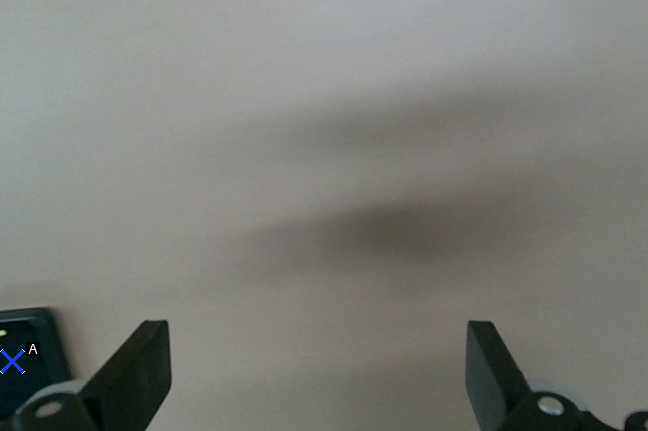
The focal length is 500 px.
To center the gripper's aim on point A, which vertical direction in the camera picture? down
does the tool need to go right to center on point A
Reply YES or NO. NO
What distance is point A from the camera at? approximately 36.2 centimeters
